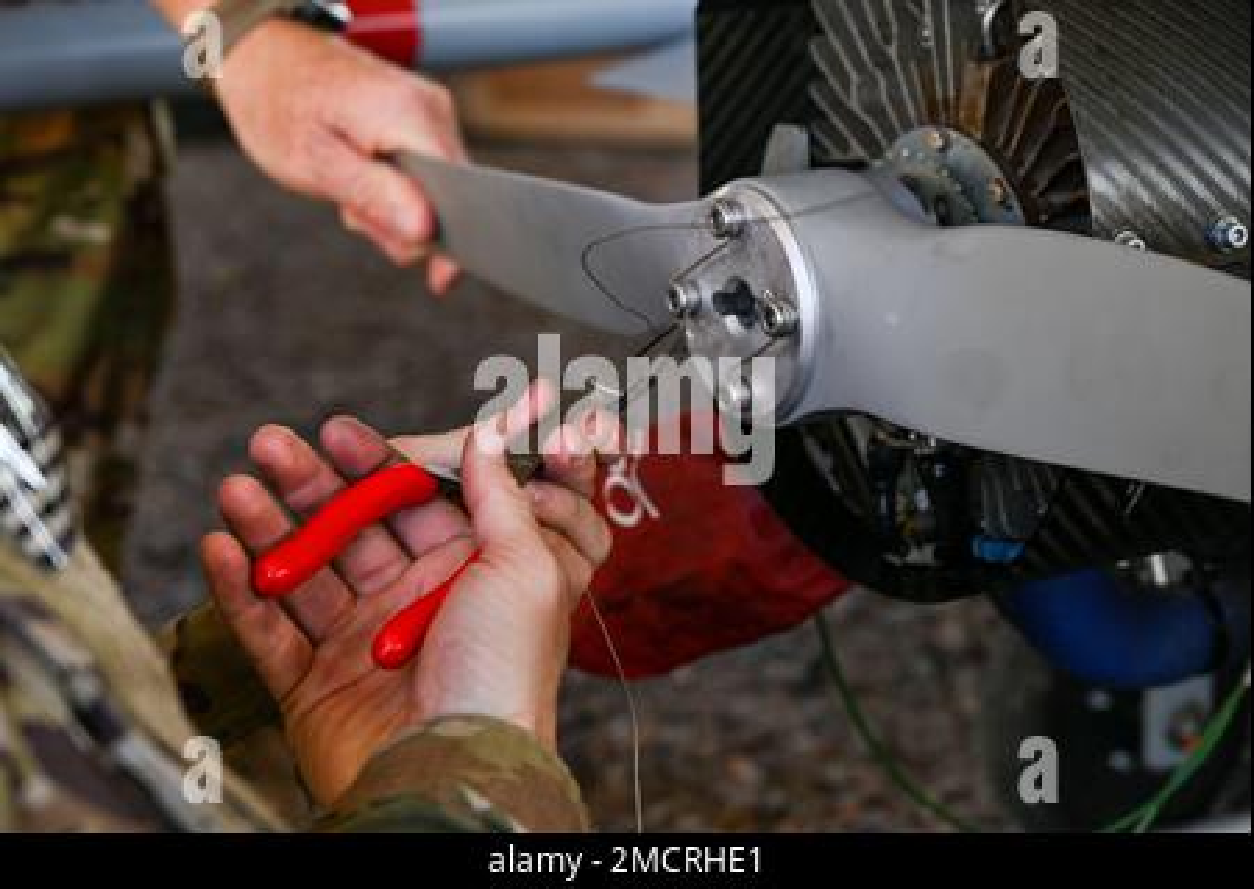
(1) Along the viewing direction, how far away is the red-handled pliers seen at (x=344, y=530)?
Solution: 903mm.
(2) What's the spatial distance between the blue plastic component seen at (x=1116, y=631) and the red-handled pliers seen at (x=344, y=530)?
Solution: 489mm.
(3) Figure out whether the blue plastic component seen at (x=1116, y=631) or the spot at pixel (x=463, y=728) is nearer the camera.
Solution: The spot at pixel (x=463, y=728).
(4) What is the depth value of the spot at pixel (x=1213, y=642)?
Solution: 1293mm.
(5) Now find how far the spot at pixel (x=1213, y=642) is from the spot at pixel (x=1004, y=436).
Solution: 435mm.
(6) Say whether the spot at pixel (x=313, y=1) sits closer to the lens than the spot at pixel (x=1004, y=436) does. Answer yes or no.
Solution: No.
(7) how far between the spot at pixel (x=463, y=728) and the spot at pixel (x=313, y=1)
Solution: 553mm.
